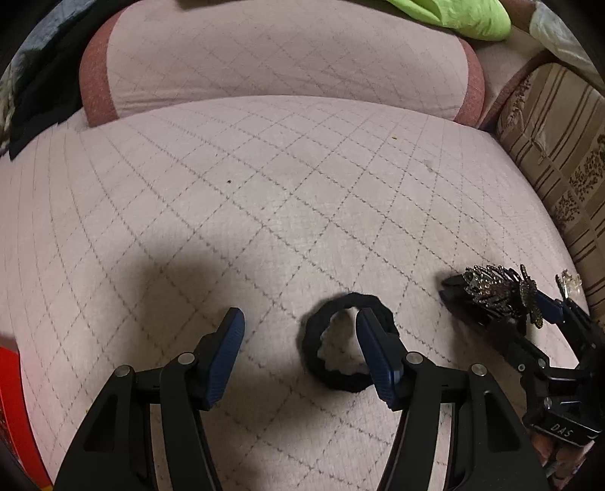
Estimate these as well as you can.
Query: What distance separates the pink quilted cushion located at [265, 196] from the camera?
Result: About 16.3 centimeters from the camera.
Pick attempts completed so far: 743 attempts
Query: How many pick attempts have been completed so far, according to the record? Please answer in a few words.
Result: 743 attempts
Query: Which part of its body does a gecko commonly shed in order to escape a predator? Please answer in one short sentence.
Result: A gecko commonly sheds its tail to escape a predator.
Query: How far is point [157, 407] from where the picture was taken?
Result: Approximately 8.9 centimeters.
Query: Need depth of the spot located at [495, 289] from the camera.
Result: The camera is 11.4 centimeters from the spot located at [495, 289].
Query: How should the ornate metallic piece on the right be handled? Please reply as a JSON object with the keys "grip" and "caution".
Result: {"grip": "light and steady", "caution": "avoid bending or crushing the decorative metalwork"}
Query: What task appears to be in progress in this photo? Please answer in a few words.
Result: Handling small accessories on a sofa
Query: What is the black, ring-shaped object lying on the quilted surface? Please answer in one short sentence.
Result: It appears to be a black fabric hair tie.
